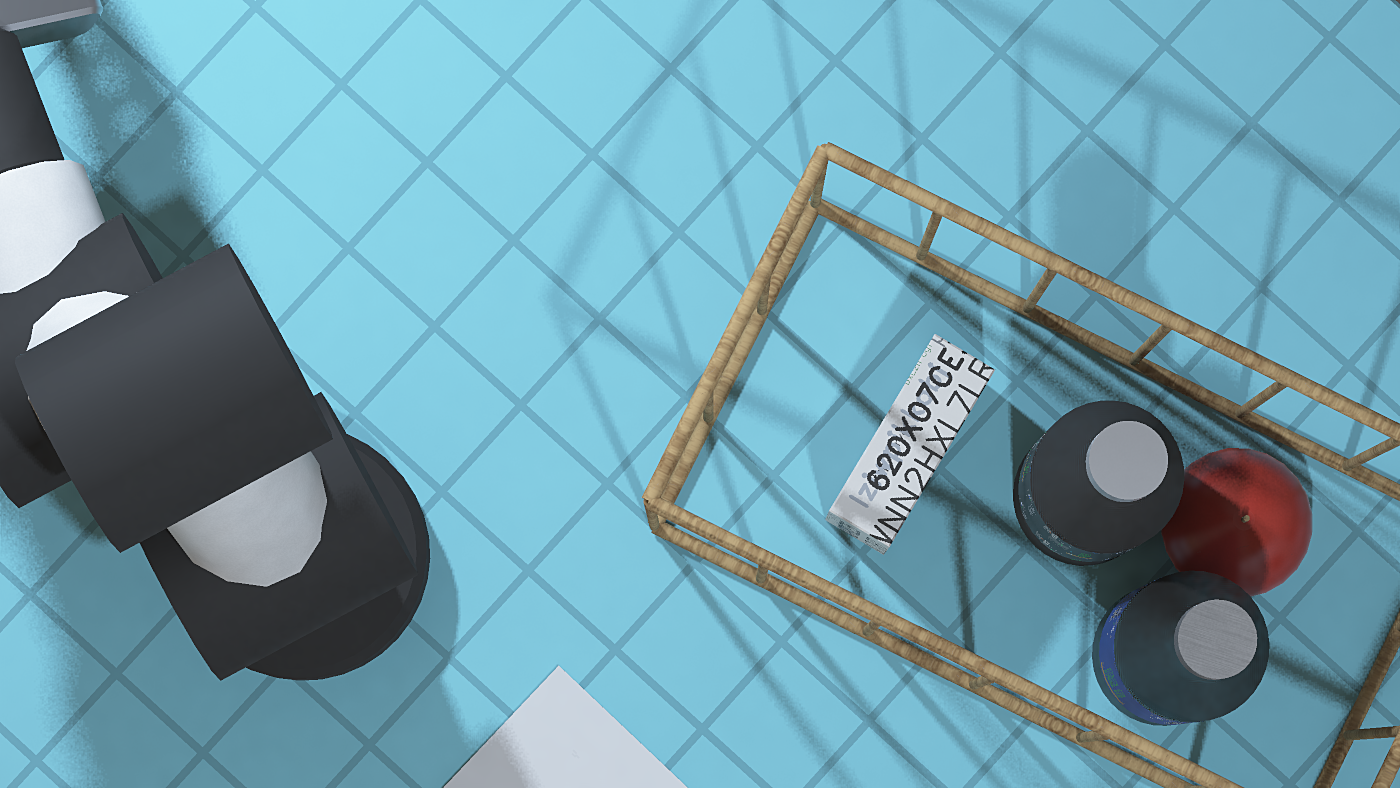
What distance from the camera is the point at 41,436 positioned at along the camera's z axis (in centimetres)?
186.9

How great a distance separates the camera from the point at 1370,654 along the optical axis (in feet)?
6.93

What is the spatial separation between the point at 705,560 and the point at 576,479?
0.07 m

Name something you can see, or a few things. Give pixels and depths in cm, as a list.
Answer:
- box (909, 444): 204.8 cm

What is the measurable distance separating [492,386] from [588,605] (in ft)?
0.34

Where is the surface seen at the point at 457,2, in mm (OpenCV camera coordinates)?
(-104, -168, 2135)

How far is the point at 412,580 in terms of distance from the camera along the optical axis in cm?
208.1

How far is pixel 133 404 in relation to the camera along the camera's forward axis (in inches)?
70.06

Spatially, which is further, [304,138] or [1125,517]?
[304,138]

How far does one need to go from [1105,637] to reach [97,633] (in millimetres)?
428

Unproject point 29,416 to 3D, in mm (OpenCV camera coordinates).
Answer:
(-251, 8, 1866)

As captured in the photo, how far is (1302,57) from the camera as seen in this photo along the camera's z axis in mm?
2133

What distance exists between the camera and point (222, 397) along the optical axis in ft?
5.84

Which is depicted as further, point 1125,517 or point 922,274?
point 922,274

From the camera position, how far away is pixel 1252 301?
2.12 m

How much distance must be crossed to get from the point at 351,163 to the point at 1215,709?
449 millimetres

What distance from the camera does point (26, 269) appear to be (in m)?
1.88

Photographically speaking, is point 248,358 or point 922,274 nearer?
point 248,358
